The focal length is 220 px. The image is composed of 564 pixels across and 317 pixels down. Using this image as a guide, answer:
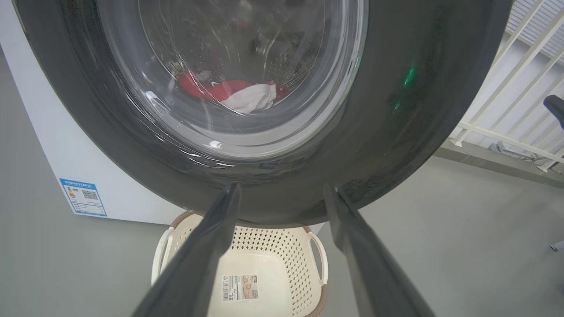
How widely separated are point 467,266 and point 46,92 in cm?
113.8

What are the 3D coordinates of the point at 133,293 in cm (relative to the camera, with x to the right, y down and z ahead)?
(-28.5, 27.3, 40.6)

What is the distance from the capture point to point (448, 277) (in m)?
0.64

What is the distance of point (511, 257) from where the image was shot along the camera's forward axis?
30.65 inches

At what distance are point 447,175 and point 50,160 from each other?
4.939 ft

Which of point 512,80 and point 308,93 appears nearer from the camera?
point 308,93

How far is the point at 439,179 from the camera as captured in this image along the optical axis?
108.1cm

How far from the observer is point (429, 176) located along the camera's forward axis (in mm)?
1079

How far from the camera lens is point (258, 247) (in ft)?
1.74

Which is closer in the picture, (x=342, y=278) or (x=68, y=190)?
(x=68, y=190)

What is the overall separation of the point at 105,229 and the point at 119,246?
0.200 ft

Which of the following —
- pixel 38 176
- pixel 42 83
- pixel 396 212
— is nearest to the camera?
pixel 42 83

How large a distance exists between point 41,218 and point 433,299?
3.261 feet

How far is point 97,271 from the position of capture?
418mm

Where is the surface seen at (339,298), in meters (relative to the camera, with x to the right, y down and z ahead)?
(0.141, 0.347, 0.508)

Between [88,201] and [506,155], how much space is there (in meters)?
2.07

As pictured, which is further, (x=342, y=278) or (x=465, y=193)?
(x=465, y=193)

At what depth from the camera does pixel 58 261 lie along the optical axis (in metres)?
0.41

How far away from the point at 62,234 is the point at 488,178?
73.33 inches

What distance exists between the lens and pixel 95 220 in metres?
0.49

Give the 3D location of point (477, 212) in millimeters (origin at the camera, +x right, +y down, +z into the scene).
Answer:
(882, 267, 935)

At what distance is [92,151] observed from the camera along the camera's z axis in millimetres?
365

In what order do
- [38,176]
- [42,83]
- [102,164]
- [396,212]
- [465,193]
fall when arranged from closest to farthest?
1. [42,83]
2. [102,164]
3. [38,176]
4. [396,212]
5. [465,193]
